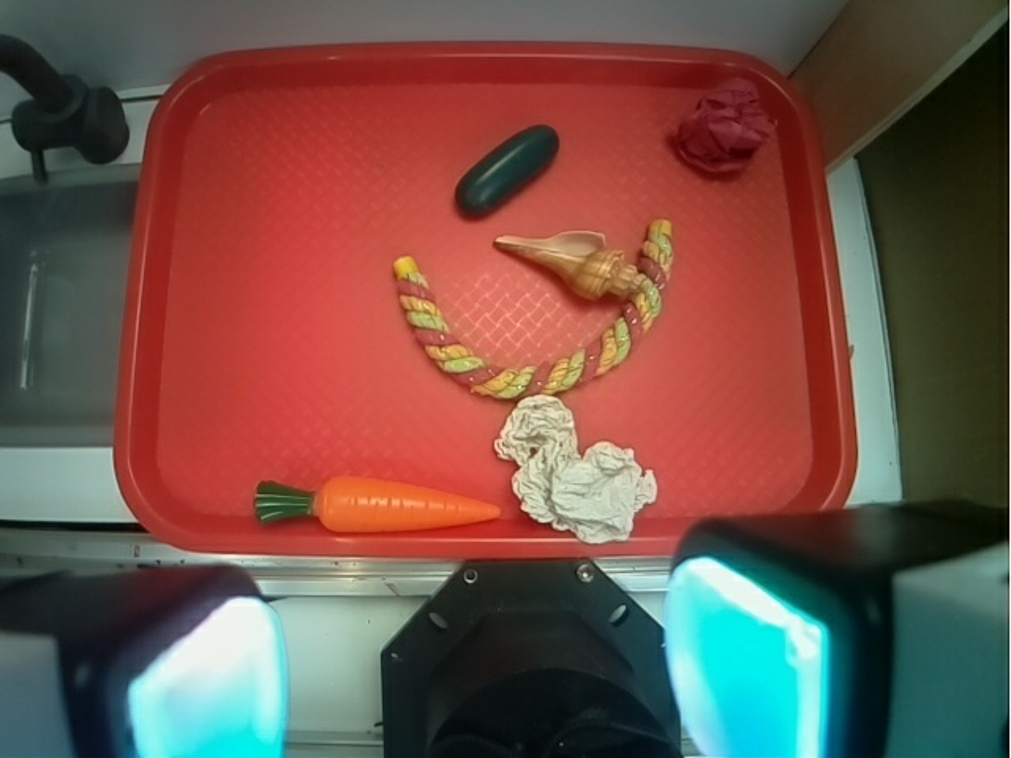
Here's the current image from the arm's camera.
**Question:** If a robot misplaced the toy carrot onto the seashell's location, which direction in the image fixes it, left or right?
a) left
b) right
**Answer:** a

**Question:** Sweeping your gaze from the left side of the picture, which of the seashell or the toy carrot would you notice later?
a) the toy carrot
b) the seashell
**Answer:** b

**Question:** Which side should I shove the red paper located at [722, 125] from, right or left, so it slides out of the frame across the closer side edge?
a) left
b) right
**Answer:** a

**Question:** Would the red tray located at [286, 237] be on the left or right hand side of a person facing the camera head-on?
a) right
b) left
**Answer:** a

